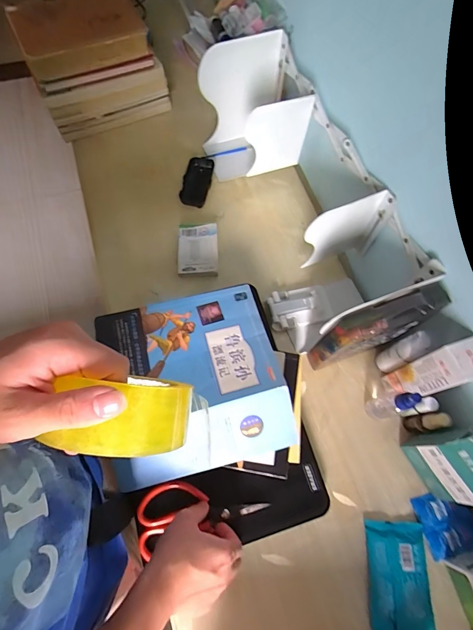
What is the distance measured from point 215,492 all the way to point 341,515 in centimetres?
18.1

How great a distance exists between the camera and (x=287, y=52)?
0.58 meters

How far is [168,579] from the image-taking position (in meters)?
0.33

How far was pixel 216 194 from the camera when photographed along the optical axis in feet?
2.17

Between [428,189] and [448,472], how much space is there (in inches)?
75.65

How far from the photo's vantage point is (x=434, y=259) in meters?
0.42

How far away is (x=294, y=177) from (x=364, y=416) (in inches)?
18.57

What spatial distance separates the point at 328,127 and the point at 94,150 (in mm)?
472

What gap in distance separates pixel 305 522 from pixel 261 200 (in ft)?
1.82

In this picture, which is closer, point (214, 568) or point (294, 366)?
point (214, 568)

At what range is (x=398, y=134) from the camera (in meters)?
1.84

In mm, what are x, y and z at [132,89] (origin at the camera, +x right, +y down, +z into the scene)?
(-206, -449, 680)

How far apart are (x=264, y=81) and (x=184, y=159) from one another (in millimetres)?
203

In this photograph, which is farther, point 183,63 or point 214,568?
point 183,63

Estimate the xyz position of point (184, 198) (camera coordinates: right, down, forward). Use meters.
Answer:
(-0.097, -0.220, 0.645)

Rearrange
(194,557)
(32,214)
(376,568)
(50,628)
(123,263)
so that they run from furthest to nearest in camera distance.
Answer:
1. (32,214)
2. (123,263)
3. (376,568)
4. (194,557)
5. (50,628)

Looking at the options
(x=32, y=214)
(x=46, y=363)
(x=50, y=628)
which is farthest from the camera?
(x=32, y=214)

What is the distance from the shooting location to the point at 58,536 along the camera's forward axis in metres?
0.24

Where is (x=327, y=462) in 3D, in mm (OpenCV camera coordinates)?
(135, 218, 508)

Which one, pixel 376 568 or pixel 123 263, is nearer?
pixel 376 568

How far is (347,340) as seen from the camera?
1.368ft

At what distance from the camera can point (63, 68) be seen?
0.60 m

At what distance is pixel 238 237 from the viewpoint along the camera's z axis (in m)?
0.65
